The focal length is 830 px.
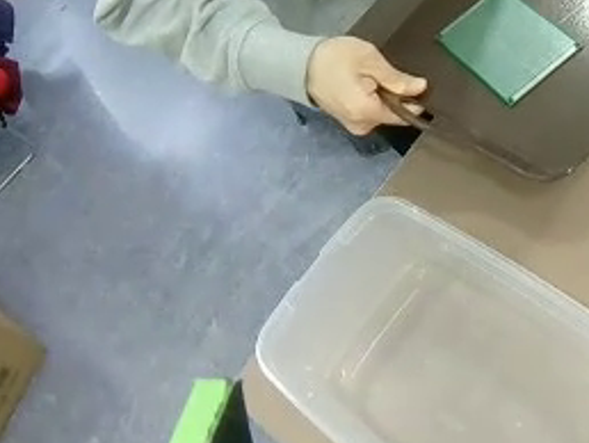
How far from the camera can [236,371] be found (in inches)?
76.88

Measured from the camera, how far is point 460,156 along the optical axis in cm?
87.3

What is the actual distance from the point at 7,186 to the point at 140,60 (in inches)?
24.54

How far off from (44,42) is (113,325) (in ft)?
4.275

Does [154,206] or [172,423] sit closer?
[172,423]

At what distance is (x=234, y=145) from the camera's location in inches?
89.93

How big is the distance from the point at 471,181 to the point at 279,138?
139.5cm

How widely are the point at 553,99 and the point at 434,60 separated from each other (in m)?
0.131

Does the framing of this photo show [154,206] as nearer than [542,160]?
No

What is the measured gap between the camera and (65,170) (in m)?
2.588

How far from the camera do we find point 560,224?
2.561 ft

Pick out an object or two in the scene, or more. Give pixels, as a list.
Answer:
- clear box [455, 371]

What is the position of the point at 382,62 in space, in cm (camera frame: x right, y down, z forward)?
(7.6, -14.0, 71.7)

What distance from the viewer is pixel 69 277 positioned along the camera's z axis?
2356 millimetres

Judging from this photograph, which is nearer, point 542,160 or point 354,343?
point 542,160

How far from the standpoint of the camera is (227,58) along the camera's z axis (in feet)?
2.581

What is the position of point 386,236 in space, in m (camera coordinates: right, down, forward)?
(0.087, 0.014, 0.781)

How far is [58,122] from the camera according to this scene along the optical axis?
106.98 inches
